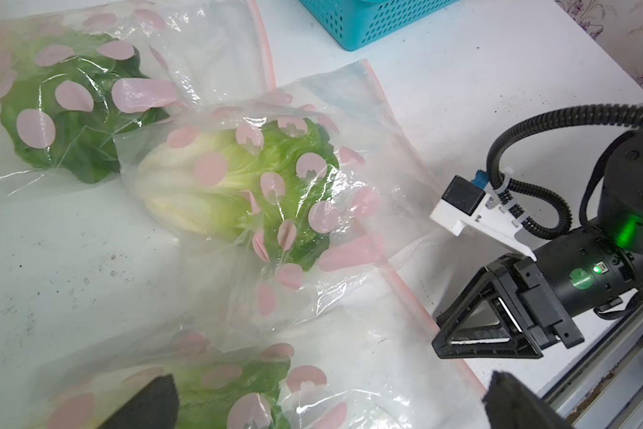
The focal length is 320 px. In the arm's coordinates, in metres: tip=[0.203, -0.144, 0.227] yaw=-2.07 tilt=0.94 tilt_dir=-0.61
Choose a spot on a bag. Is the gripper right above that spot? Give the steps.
Bag: at (80, 76)
Going straight down, the gripper lands at: (297, 384)
Gap right in the picture ≈ -0.179 m
Gap up in the picture ≈ 0.196 m
Picture right, in the arm's axes = (cos(yaw), sin(yaw)) = (cos(-2.07), sin(-2.07)) = (-0.479, -0.878)
Picture up, in the arm's axes = (-sin(yaw), cos(yaw)) = (0.878, -0.479)
Move = gap right · picture right + gap up · picture up = -0.179 · (-0.479, -0.878) + 0.196 · (0.878, -0.479) = (0.258, 0.063) m
Target = tip + move = (0.203, -0.144) + (0.258, 0.063) = (0.461, -0.081) m
Distance to move = √(0.258² + 0.063²) = 0.266 m
Lined up (within 0.02 m)? 0.266 ≥ 0.02, so no
